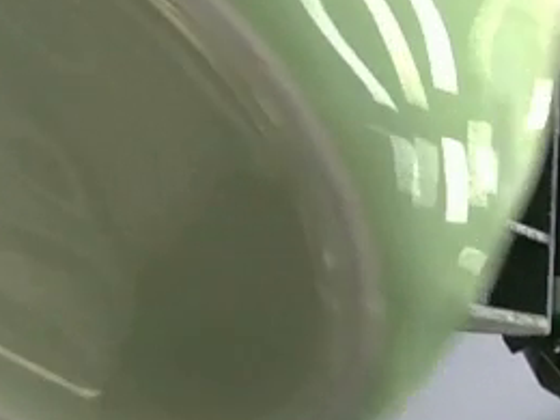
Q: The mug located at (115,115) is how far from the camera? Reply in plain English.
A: It's roughly 7.1 cm from the lens.
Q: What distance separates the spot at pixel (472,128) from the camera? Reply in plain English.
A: The spot at pixel (472,128) sits about 7.2 cm away.
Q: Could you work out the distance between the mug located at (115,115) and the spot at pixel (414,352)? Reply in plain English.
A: About 3.3 cm, straight-line.
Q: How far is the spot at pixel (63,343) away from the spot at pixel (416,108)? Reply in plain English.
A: I'd say 4.1 cm.
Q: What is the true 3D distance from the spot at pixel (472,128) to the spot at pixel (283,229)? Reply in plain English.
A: Approximately 1.8 cm.
